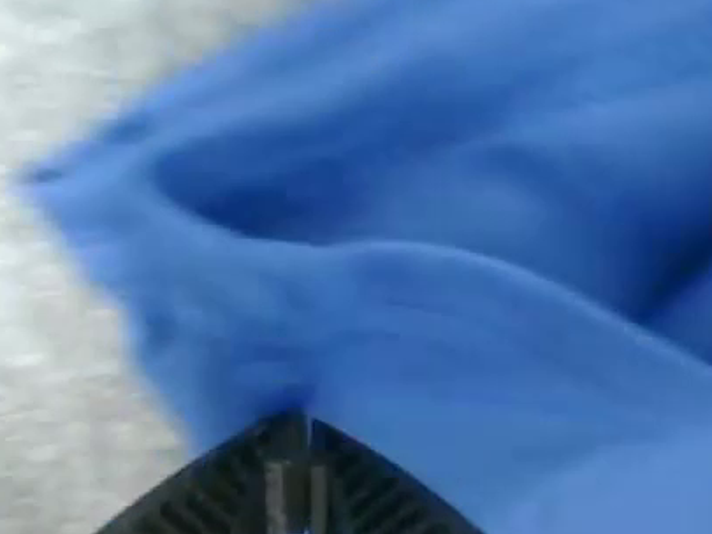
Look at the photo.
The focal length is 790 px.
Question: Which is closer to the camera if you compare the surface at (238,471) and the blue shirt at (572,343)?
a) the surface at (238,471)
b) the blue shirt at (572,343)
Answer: a)

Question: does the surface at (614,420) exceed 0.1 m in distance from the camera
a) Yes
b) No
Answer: a)

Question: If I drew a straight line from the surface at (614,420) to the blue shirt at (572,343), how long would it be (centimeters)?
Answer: 1.9 cm

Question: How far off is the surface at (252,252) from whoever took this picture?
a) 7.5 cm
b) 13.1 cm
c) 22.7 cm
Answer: b)

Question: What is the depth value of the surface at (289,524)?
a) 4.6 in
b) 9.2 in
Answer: a)

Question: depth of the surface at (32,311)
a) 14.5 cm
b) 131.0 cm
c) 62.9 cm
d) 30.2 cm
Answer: a)

